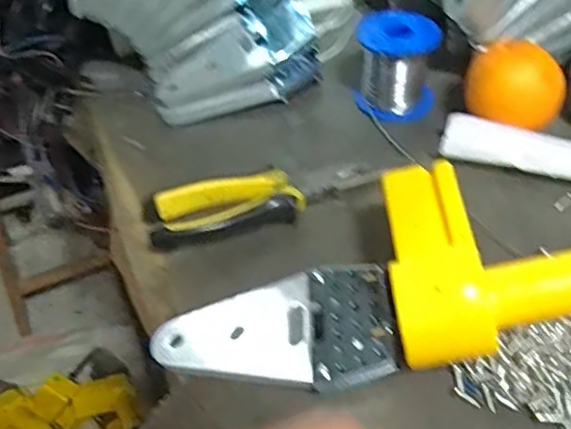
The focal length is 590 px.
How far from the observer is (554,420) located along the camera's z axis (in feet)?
0.950

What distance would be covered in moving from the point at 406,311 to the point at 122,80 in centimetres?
35.9

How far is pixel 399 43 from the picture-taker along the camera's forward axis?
0.471 meters

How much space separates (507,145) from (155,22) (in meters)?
0.309

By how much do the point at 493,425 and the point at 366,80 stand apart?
0.995ft

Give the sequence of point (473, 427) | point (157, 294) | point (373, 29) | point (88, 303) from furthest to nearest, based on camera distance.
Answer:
point (88, 303) > point (373, 29) > point (157, 294) > point (473, 427)

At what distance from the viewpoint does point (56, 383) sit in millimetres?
1027

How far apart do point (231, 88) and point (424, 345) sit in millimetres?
288

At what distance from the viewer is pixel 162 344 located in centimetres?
33.6

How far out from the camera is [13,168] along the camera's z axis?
990mm

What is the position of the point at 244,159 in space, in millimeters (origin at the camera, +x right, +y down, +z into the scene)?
(-33, -45, 490)

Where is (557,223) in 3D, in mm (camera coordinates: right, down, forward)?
(189, 6, 393)

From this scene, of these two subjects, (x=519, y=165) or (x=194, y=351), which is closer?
(x=194, y=351)

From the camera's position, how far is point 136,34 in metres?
0.522

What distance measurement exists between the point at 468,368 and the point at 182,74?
34.2 centimetres

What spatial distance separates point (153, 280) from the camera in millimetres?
391

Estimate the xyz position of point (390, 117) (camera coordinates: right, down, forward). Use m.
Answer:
(0.091, -0.083, 0.507)

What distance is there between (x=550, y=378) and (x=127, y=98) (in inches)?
15.62

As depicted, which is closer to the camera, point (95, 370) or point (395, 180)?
point (395, 180)

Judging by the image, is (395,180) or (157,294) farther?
(157,294)

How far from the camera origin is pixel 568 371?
300 mm

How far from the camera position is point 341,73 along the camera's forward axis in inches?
21.23

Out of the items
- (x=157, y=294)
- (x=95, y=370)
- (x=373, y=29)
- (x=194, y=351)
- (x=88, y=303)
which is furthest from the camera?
(x=88, y=303)
